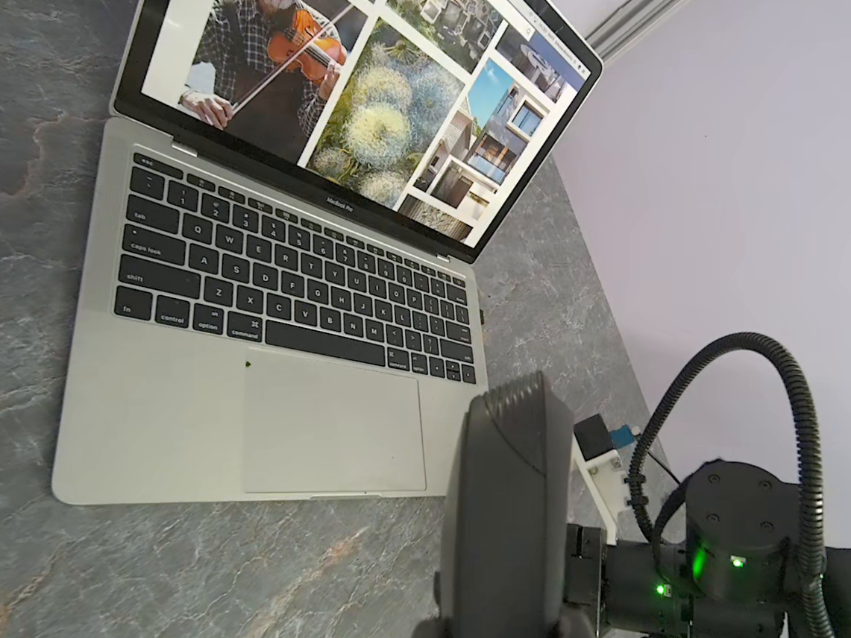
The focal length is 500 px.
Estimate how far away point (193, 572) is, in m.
0.269
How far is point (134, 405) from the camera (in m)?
0.268
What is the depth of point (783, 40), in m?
0.625
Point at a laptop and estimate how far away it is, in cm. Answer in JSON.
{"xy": [355, 82], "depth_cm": 34.8}
